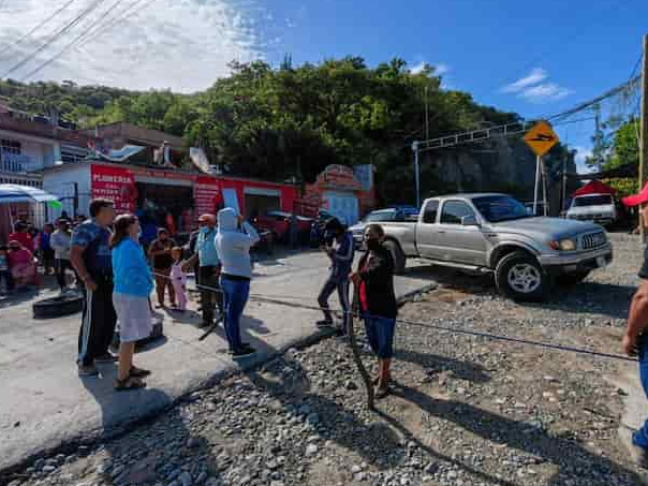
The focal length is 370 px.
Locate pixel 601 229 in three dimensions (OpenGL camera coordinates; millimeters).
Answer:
(4781, 244, -6106)

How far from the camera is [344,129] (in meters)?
25.9

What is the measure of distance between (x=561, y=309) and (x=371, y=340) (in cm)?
383

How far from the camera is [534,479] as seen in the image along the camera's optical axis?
2.28 metres

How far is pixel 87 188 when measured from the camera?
1300 cm

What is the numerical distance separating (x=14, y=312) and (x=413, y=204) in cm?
2279

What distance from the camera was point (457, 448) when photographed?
2.62 m

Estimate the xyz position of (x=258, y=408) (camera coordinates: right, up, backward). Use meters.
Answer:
(-0.58, -1.47, -3.37)

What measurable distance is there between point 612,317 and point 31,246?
39.8 feet

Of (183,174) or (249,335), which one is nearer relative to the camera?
(249,335)

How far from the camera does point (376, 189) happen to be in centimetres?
2565

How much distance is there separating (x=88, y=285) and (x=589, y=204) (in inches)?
840

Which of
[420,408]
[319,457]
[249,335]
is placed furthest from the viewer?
[249,335]

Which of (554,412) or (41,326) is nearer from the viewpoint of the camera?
(554,412)

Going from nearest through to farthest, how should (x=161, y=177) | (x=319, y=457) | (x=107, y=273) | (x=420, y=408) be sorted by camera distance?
(x=319, y=457) → (x=420, y=408) → (x=107, y=273) → (x=161, y=177)

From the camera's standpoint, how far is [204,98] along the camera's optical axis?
107 ft

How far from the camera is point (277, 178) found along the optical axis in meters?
21.4

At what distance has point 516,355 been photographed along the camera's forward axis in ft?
13.5

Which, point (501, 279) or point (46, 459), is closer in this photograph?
point (46, 459)

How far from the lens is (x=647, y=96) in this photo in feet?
33.5

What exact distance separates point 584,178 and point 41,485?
31220 millimetres

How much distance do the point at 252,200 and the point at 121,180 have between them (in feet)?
23.2

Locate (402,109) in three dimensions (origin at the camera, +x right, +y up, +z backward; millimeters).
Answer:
(6182, 10326, -28410)
